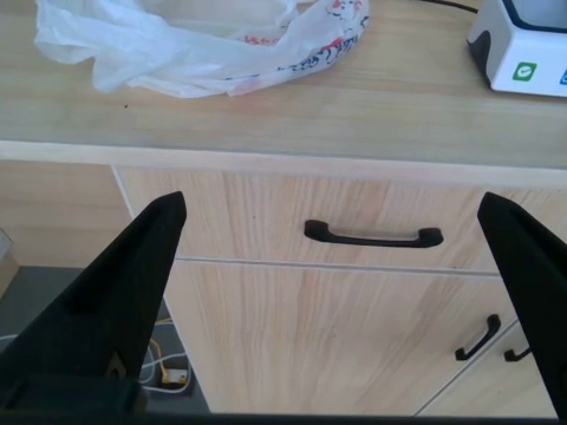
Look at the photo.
Say the depth of the drawers seen at (372, 294).
A. 11.4 inches
B. 7.4 inches
C. 17.7 inches

C

I'd like the distance from the camera to the surface at (267, 370).
A. 52.0 inches
B. 24.9 inches
C. 108.4 inches

B

Is it the case that the surface at (53, 115) is closer to the camera than the surface at (399, 407)?
A. Yes
B. No

A

Find the depth of the surface at (504, 216).
A. 19.8 inches
B. 9.4 inches
C. 4.5 inches
D. 2.1 inches

C

